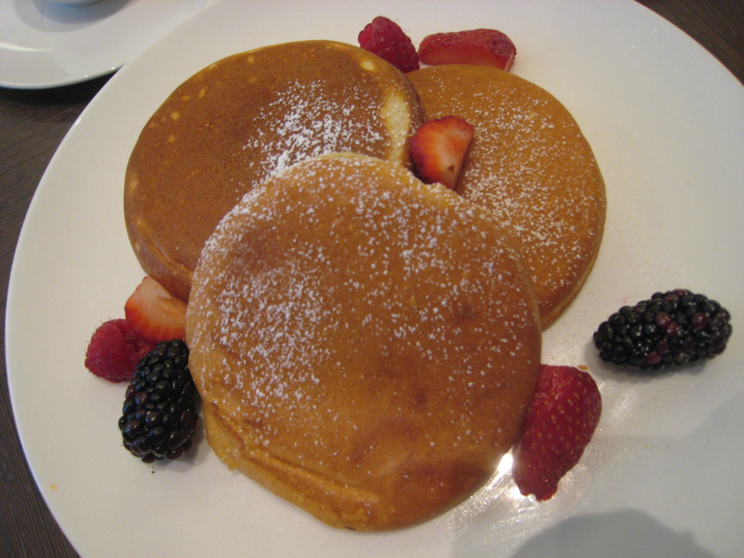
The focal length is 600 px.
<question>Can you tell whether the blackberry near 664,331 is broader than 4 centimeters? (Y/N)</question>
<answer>N</answer>
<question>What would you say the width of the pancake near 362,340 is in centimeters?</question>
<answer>9.5 centimeters</answer>
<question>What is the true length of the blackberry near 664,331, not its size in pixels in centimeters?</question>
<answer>3.5 centimeters</answer>
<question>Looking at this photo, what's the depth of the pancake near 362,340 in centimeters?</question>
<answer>15.3 centimeters</answer>
